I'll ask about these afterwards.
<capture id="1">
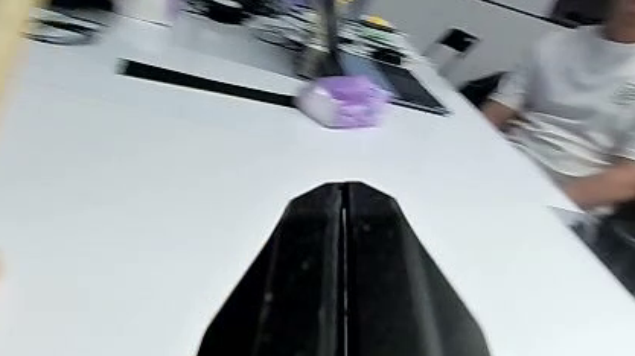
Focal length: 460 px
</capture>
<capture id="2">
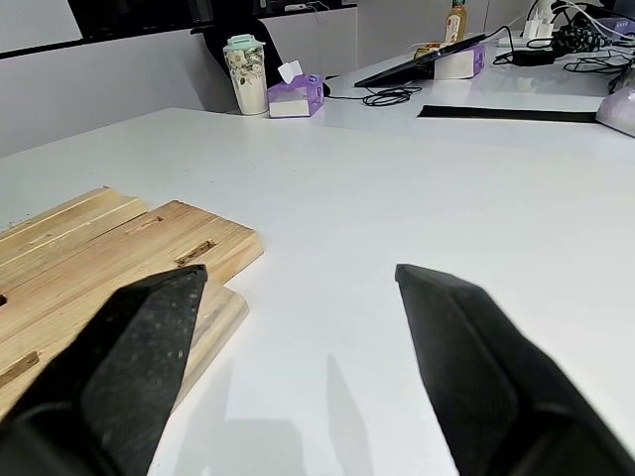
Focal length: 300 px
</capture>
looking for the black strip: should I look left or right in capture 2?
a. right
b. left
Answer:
a. right
